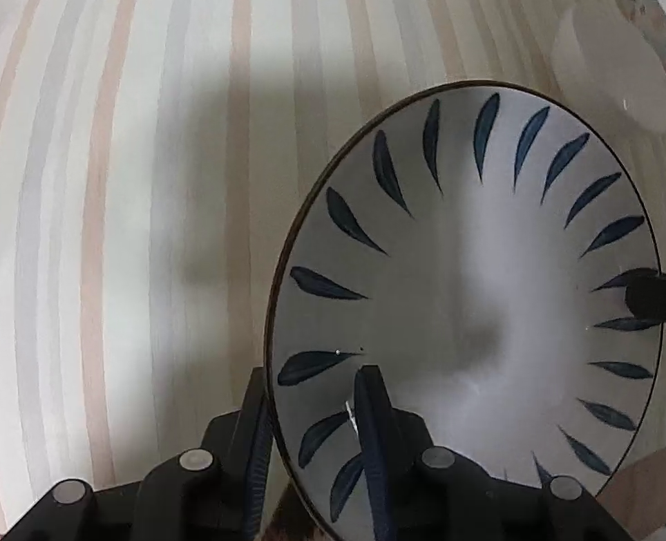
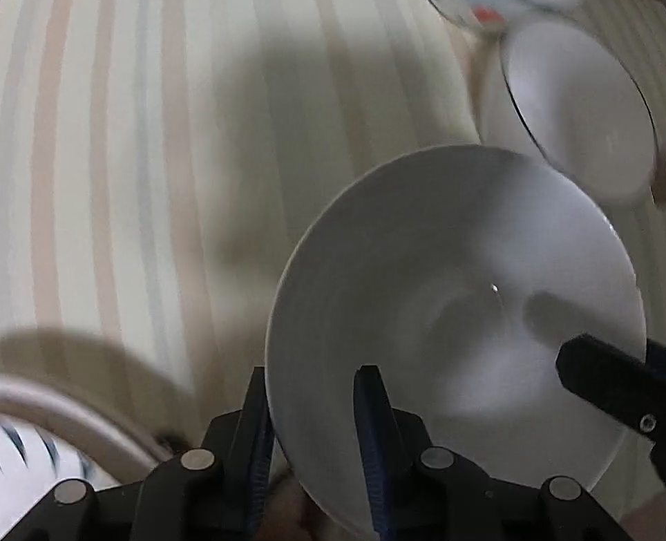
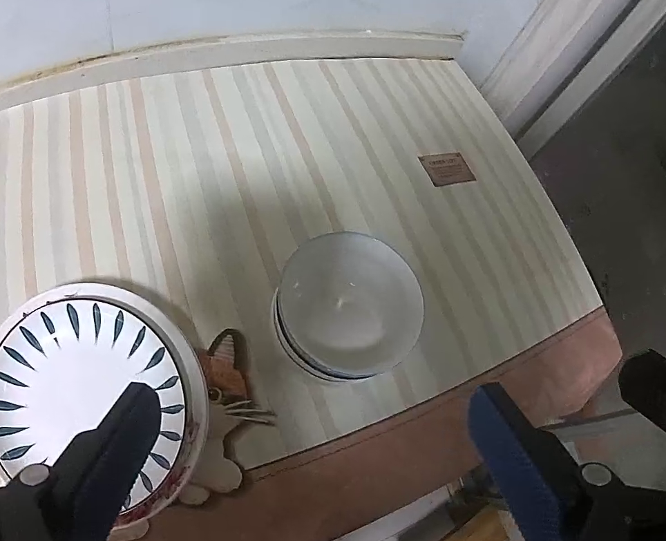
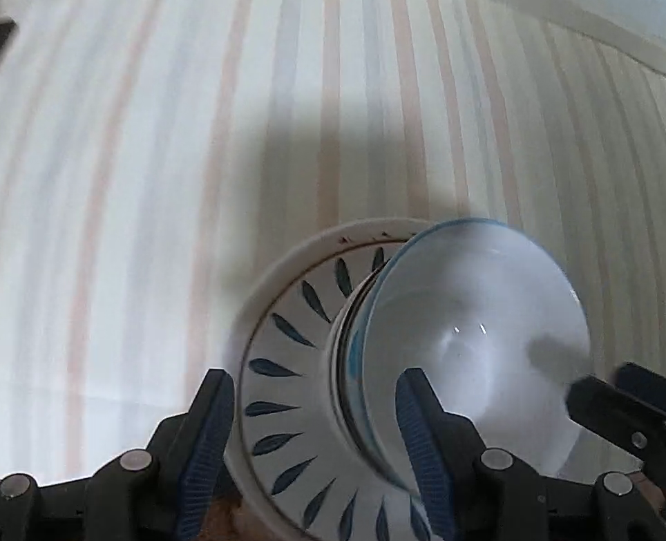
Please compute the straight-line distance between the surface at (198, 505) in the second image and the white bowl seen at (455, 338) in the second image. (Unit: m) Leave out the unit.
0.106
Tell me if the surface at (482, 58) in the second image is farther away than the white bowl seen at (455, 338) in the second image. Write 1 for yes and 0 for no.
1
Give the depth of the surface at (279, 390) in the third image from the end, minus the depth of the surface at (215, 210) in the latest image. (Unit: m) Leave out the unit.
-0.165
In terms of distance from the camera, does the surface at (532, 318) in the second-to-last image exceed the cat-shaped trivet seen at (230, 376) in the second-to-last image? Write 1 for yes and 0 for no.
1
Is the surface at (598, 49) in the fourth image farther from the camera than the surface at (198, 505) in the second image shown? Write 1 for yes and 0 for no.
1
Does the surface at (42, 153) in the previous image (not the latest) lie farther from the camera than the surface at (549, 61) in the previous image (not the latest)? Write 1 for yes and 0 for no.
0
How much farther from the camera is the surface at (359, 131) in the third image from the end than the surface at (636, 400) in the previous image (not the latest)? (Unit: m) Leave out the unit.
0.112
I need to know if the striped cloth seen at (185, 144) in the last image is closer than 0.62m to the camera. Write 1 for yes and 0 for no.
1
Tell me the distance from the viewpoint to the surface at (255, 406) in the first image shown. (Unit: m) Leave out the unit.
0.097
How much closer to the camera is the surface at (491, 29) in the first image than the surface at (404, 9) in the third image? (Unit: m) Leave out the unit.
0.267
